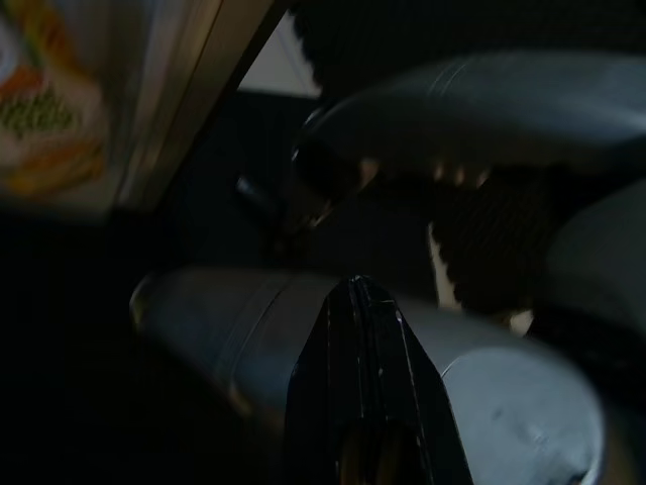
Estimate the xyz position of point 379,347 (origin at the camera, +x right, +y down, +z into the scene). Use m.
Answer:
(0.010, 0.021, 0.081)

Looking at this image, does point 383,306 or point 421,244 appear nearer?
point 383,306

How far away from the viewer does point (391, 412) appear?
0.07m

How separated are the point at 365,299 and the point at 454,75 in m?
0.25

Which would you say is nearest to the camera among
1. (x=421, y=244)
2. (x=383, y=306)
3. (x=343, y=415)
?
(x=343, y=415)

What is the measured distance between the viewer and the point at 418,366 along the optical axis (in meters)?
0.08

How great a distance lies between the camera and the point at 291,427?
0.242 ft

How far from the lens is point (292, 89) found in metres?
0.84

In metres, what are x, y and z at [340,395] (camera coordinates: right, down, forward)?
(0.002, 0.027, 0.072)

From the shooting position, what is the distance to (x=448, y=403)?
2.89 inches

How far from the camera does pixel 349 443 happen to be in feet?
0.22

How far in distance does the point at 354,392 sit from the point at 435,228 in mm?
848

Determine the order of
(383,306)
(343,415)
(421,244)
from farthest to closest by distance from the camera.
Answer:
(421,244)
(383,306)
(343,415)

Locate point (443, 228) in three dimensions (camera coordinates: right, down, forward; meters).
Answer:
(0.247, -0.024, 0.876)

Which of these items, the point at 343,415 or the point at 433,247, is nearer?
the point at 343,415

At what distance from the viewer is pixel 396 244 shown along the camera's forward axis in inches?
34.95

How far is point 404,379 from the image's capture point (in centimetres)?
7.4

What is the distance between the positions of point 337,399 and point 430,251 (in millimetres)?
881

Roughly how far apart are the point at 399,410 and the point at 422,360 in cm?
1.4

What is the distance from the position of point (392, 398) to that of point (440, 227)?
0.84 meters

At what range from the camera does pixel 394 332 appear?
84mm
